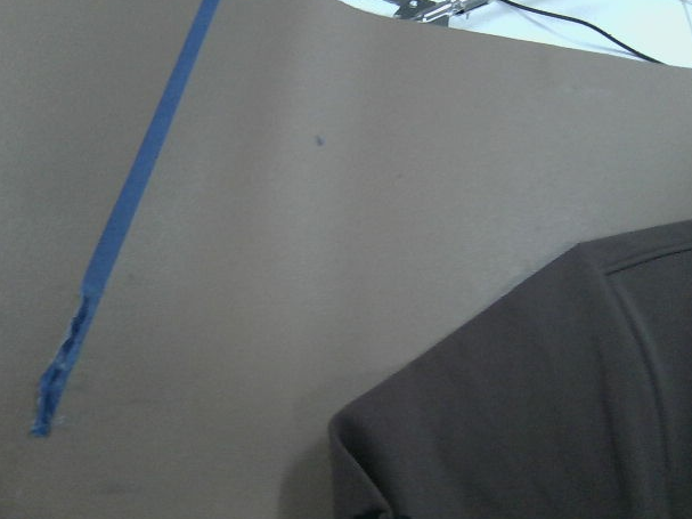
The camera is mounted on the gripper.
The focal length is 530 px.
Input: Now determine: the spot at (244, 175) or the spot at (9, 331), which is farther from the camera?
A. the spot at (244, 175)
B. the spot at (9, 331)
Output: A
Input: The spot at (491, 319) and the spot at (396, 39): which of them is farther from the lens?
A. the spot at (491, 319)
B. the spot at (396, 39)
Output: B
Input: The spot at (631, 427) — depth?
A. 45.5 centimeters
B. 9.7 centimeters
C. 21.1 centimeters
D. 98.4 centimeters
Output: C
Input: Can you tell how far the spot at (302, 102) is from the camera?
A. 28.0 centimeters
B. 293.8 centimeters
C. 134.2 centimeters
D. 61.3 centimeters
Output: A
